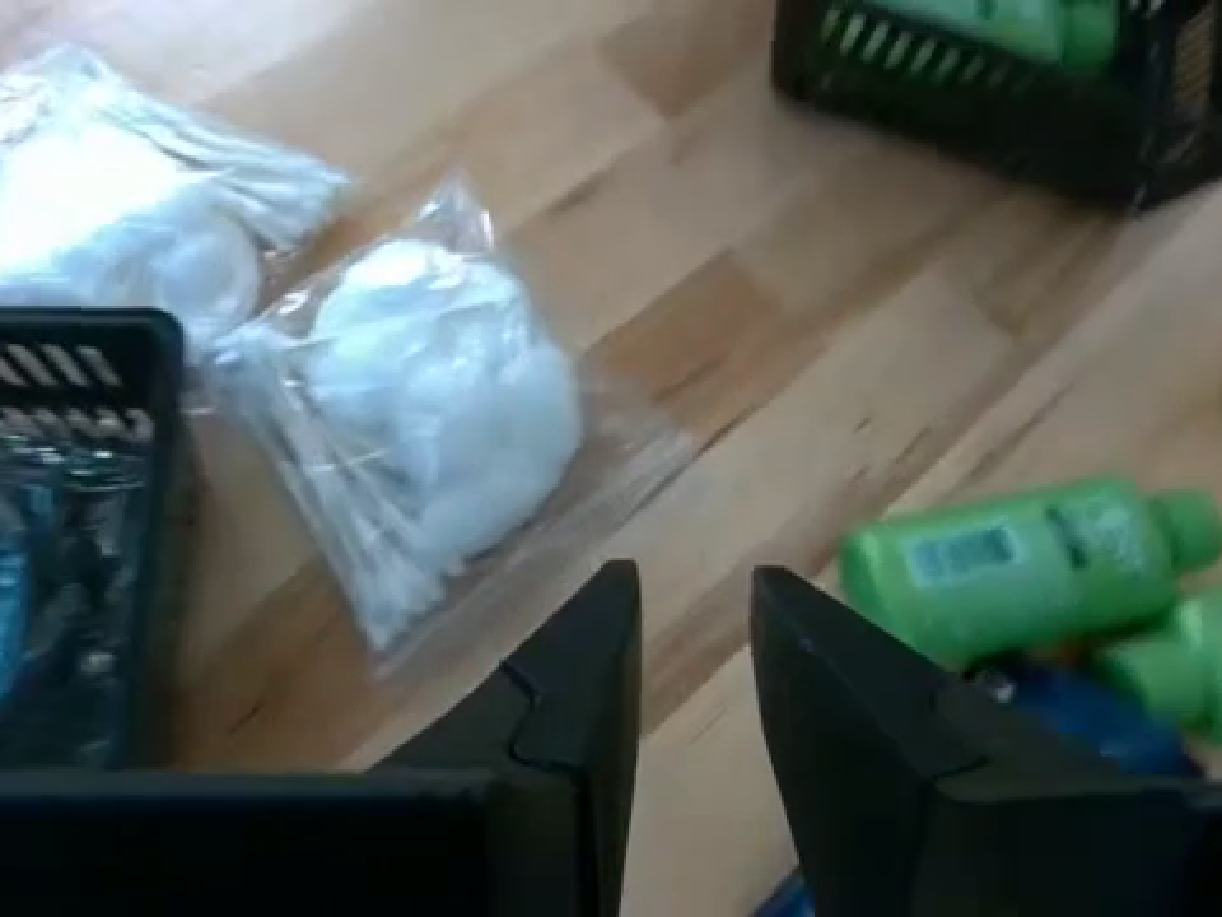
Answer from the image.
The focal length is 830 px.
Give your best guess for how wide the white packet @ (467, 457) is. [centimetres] around 7.4 cm
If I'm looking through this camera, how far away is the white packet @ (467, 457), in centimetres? around 19.6 cm
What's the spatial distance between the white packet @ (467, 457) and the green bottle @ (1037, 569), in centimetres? around 14.0 cm
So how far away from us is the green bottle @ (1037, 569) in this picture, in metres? around 0.199 m
